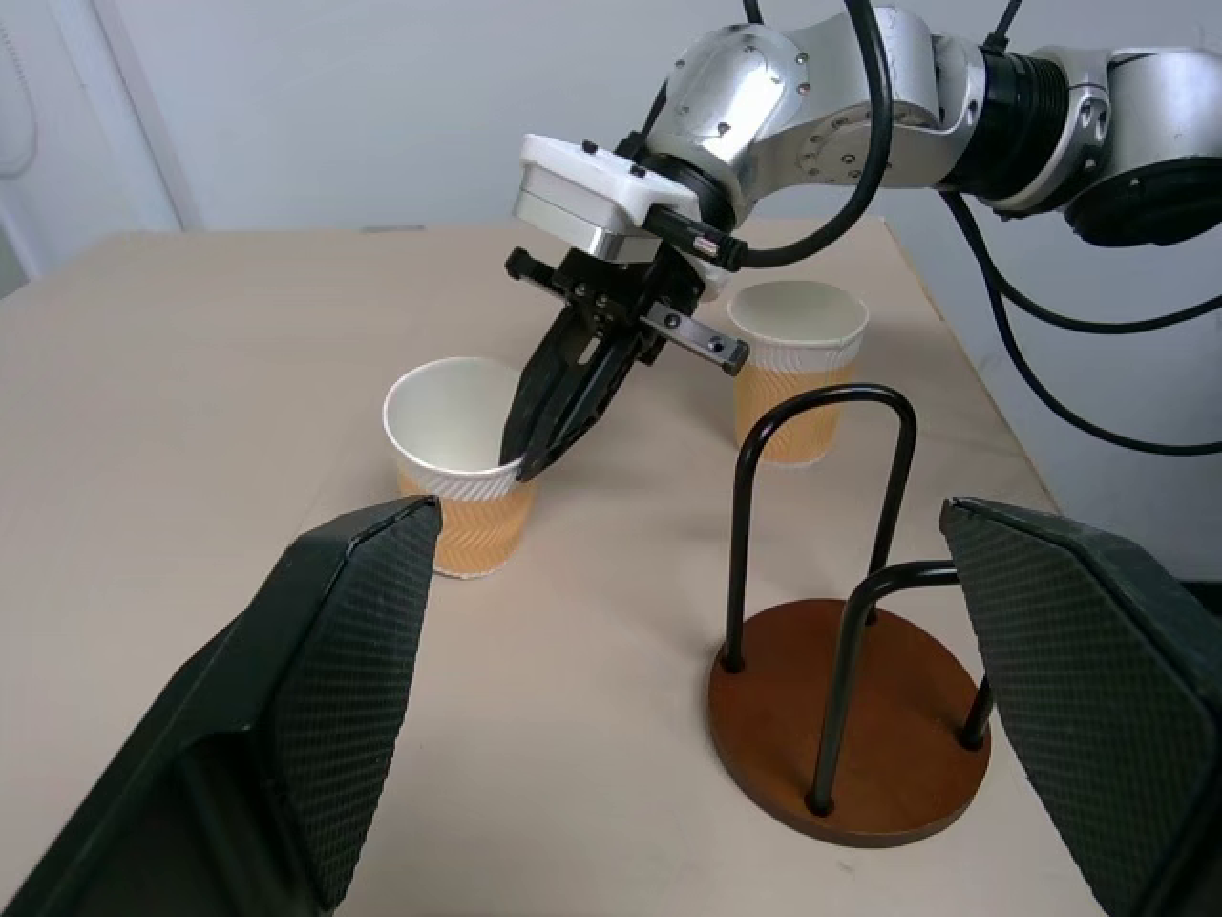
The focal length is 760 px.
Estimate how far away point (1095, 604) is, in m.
0.072
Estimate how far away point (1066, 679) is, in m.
0.076
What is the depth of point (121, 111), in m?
0.827
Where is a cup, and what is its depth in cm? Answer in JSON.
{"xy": [457, 501], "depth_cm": 33.0}
